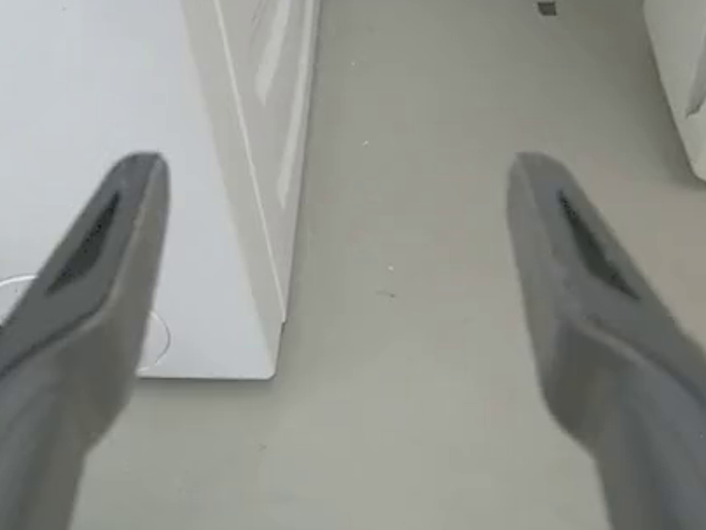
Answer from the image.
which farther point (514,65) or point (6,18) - Point (514,65)
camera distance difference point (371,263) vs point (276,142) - 3.5 inches
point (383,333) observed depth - 24.2 inches
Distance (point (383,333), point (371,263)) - 2.4 inches
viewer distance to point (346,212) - 27.0 inches
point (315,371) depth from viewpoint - 23.6 inches
